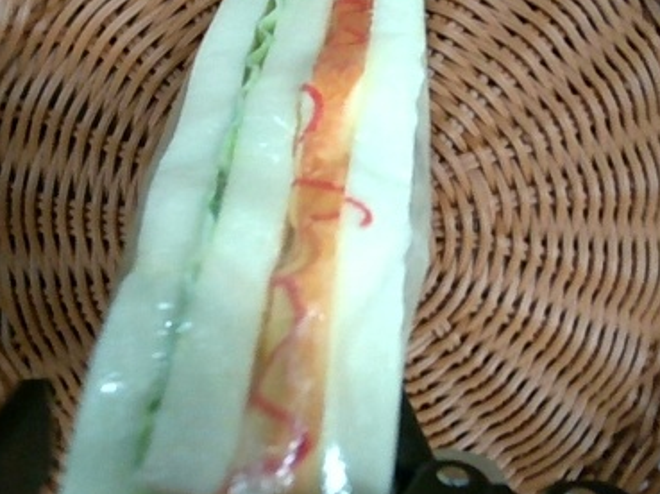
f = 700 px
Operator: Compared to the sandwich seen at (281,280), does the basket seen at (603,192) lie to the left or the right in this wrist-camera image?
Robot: Right
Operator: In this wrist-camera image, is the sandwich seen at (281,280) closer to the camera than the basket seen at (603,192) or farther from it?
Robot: Closer
